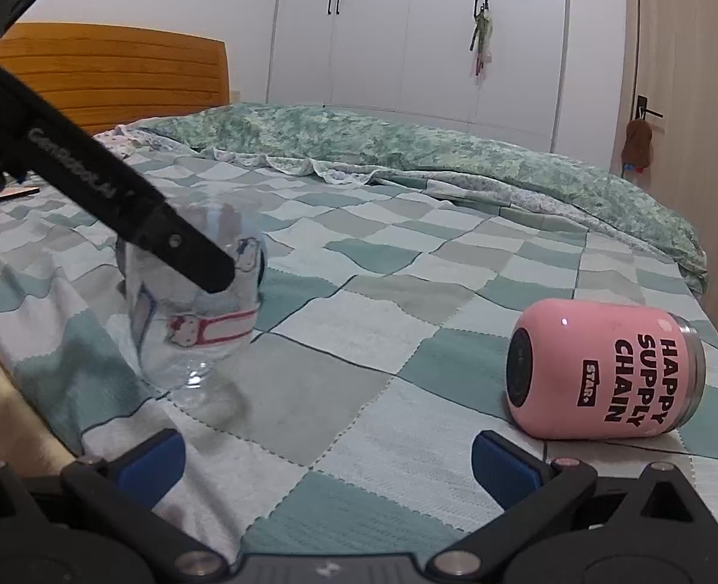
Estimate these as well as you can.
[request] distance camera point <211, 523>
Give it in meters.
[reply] 0.138 m
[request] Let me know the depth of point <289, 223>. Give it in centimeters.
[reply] 62.3 cm
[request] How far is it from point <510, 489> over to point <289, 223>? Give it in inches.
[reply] 21.9 in
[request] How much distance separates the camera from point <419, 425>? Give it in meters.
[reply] 0.226 m
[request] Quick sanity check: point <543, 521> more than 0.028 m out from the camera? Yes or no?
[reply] yes
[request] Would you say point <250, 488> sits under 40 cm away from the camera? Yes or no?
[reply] yes
